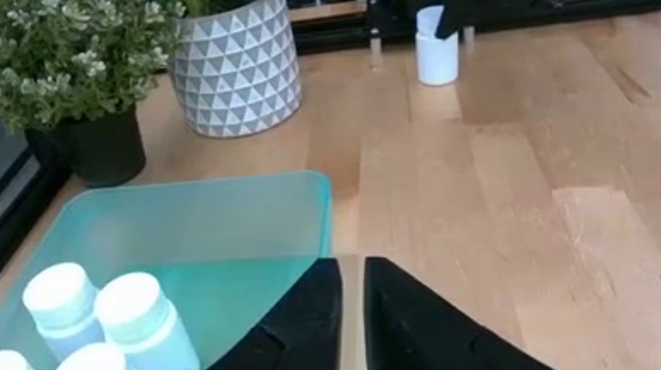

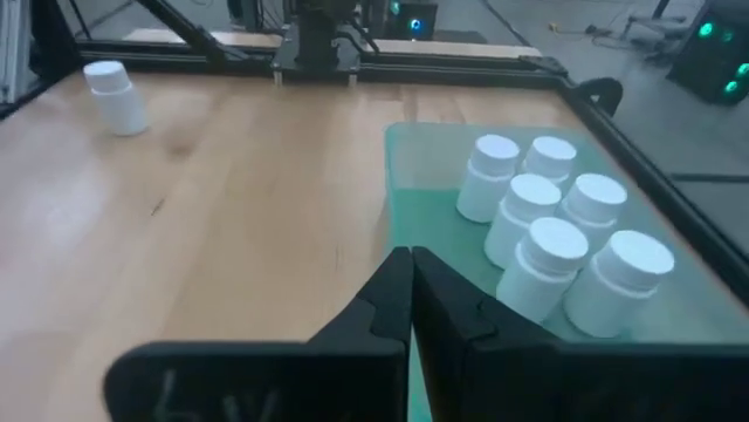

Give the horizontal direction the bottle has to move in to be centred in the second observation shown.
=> left
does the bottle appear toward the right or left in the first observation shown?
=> left
